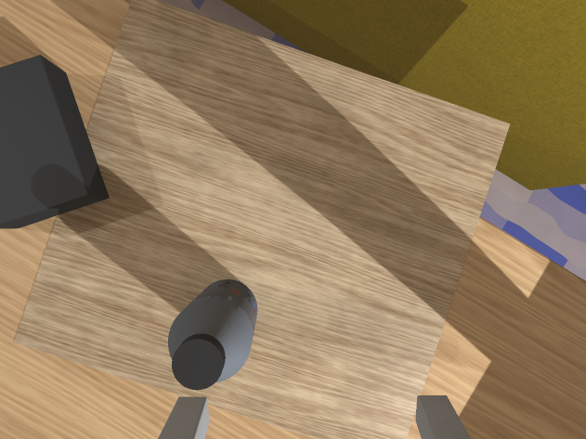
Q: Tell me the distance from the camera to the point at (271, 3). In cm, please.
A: About 101.2 cm.
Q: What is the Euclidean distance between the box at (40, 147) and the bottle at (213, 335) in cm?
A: About 22.8 cm, straight-line.
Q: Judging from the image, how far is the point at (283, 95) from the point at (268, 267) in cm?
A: About 16.6 cm, straight-line.
